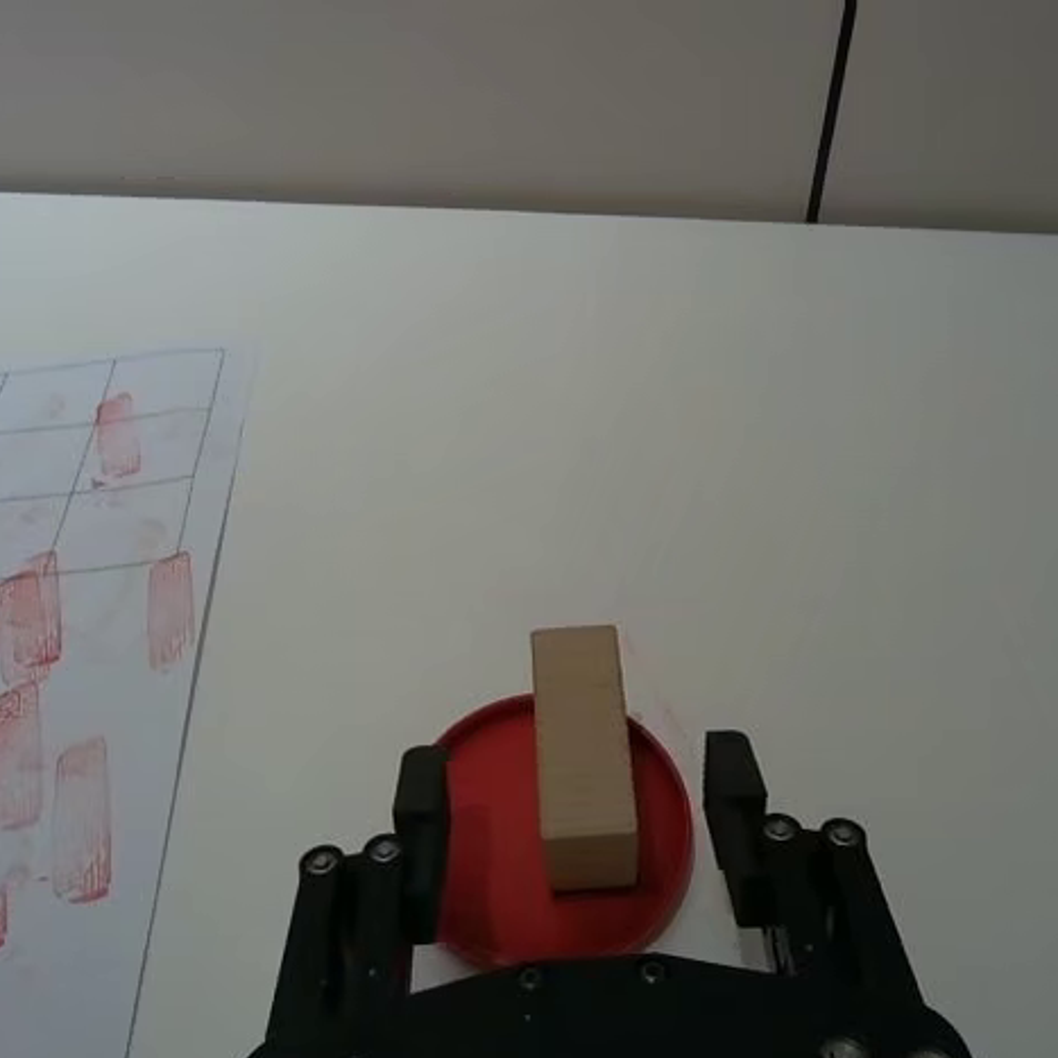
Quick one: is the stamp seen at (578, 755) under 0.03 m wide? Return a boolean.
true
